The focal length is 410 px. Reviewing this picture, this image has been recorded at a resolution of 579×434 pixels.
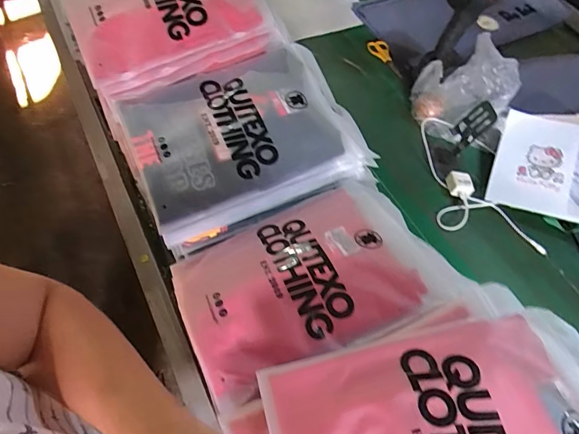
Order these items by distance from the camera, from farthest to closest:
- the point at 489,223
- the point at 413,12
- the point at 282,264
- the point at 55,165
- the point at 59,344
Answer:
the point at 55,165, the point at 413,12, the point at 489,223, the point at 282,264, the point at 59,344

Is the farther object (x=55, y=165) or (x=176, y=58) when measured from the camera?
(x=55, y=165)

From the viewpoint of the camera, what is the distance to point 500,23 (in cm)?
110.0

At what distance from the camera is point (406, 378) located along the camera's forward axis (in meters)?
0.378

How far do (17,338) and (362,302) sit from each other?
0.358 metres

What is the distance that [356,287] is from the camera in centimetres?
49.9

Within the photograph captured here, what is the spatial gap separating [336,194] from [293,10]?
651 mm

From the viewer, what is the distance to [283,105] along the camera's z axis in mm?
631

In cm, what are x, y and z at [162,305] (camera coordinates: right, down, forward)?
(-20.6, 14.4, 64.3)

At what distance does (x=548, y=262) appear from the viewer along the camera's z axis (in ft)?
2.376

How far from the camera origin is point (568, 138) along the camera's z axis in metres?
0.806

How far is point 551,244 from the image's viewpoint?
746 mm

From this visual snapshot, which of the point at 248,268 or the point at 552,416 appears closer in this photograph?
the point at 552,416

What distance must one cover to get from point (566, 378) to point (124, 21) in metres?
0.732

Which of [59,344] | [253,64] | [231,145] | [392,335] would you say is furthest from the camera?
[253,64]

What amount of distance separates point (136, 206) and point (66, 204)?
112.9cm

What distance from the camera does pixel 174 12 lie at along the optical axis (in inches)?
24.87

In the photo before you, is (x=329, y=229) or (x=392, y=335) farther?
(x=329, y=229)

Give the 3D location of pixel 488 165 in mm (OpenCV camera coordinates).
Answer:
(391, -99, 822)

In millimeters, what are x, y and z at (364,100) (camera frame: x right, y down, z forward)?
(172, -267, 966)

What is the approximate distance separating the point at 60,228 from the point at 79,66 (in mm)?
1189

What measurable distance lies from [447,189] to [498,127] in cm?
17.8

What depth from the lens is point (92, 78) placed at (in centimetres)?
61.9
